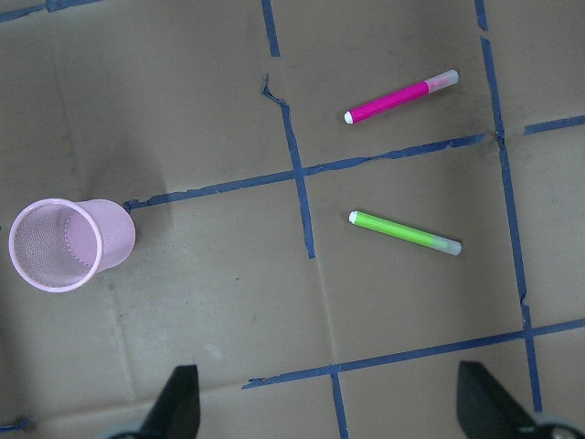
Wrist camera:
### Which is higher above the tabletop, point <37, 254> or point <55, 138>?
Point <37, 254>.

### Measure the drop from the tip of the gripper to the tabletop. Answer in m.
0.34 m.

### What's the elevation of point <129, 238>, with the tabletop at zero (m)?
0.02 m.

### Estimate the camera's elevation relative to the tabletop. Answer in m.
0.50 m.

